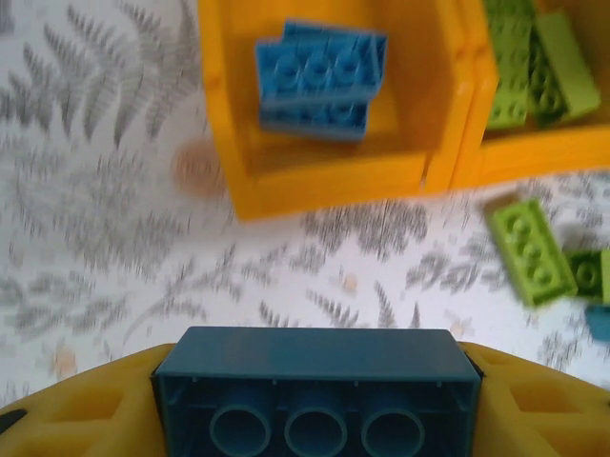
### If a person looks straight into the lens, is the blue brick near (303, 70) on their left side relative to the lime green lego near (532, 256)?
No

### To centre the lime green lego near (532, 256) in the next shot, should the wrist yaw right or left?
Right

